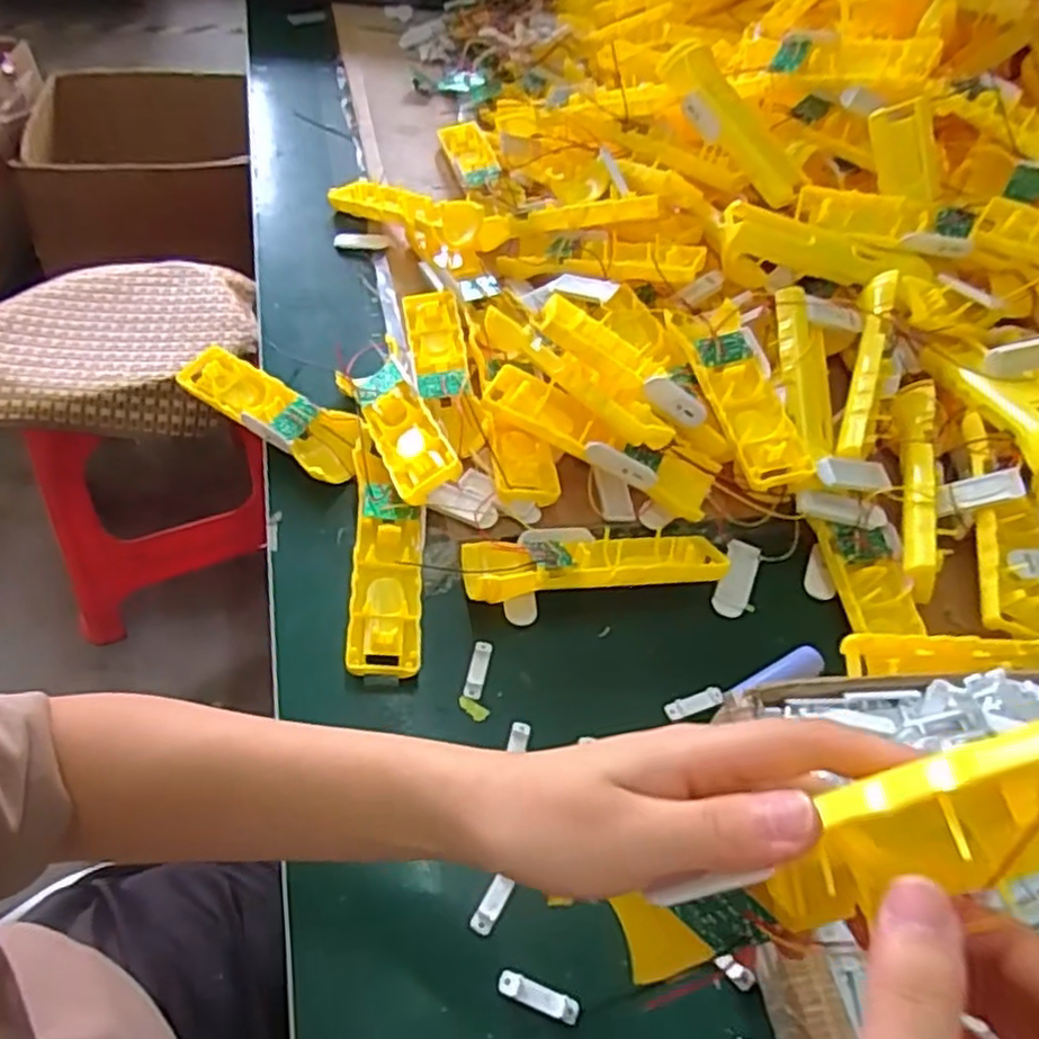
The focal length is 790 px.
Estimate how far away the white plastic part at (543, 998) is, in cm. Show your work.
Edge pixels: (498, 980), (579, 1017)
Real size ≈ 4.2 cm
Apparent size = √((579 - 498)² + (1017 - 980)²) = 89 px
Depth = focal length · real size / apparent size = 790 · 4.2 / 89 = 37.3 cm
